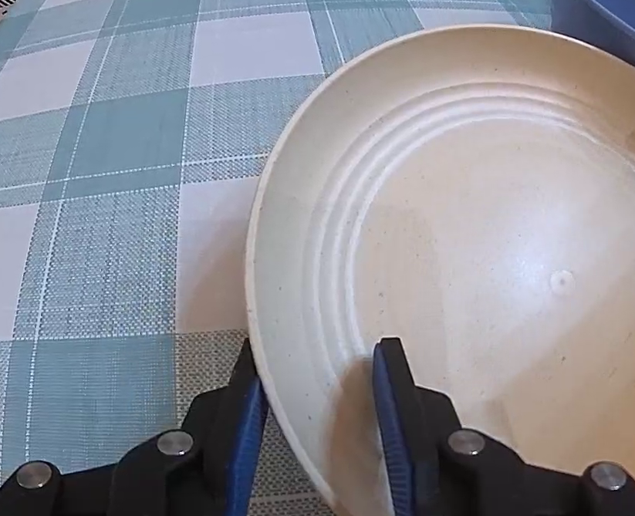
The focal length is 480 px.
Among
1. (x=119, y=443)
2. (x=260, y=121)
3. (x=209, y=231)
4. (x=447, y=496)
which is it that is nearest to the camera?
(x=447, y=496)

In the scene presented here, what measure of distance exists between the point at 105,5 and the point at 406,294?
388mm

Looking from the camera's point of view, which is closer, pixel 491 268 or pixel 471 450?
pixel 471 450

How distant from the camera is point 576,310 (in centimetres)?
17.2

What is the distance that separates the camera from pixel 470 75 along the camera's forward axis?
197 millimetres

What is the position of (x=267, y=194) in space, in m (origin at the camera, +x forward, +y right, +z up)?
(0.143, -0.015, 0.019)

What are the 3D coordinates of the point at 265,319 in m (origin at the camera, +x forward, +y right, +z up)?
(0.126, -0.014, -0.017)

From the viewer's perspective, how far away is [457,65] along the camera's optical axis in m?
0.195

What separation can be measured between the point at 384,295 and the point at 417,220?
0.034 m

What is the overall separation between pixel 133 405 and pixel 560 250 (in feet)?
0.624

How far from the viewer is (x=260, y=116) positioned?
0.271 meters

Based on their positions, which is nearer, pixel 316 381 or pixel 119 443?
pixel 316 381

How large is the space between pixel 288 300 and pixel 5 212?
200 mm

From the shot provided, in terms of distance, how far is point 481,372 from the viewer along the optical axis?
15.9 cm

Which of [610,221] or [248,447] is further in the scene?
[610,221]

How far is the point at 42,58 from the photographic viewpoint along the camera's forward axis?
0.318 meters

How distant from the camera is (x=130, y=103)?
0.919ft

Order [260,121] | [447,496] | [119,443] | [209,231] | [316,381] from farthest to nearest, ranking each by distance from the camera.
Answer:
[260,121]
[209,231]
[119,443]
[316,381]
[447,496]

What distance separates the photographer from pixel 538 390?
0.157 metres

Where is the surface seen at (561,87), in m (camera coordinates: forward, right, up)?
(0.201, 0.121, 0.083)

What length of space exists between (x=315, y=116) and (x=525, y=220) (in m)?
0.098

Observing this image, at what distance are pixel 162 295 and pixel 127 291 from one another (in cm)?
1.8

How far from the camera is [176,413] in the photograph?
17.8cm
